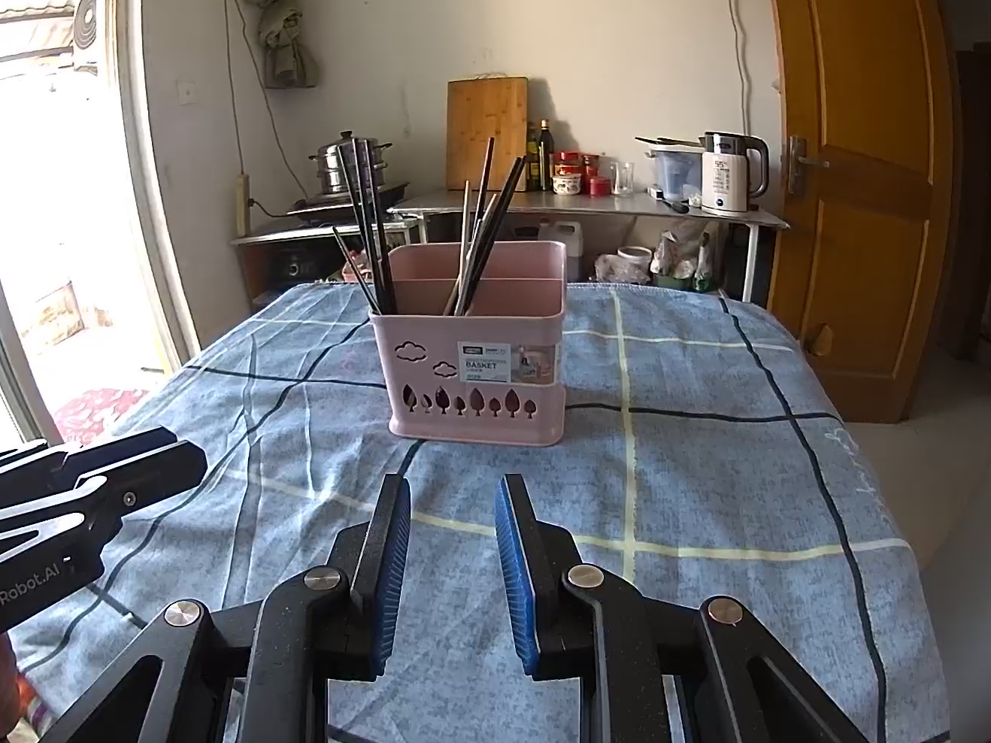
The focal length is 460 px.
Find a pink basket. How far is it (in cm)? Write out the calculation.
Location: (479, 375)
Endpoints: (377, 343), (559, 343)
Apparent size = 559 - 377 = 182 px
Physical size ≈ 13.8 cm
Depth = focal length * physical size / apparent size = 460 * 13.8 / 182 = 34.9 cm
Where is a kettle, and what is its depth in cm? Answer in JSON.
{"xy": [725, 151], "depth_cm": 99.6}
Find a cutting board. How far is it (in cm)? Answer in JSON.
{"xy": [483, 107], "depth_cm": 149.3}
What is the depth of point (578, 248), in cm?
154.8
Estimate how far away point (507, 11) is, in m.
1.313
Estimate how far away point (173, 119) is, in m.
1.169
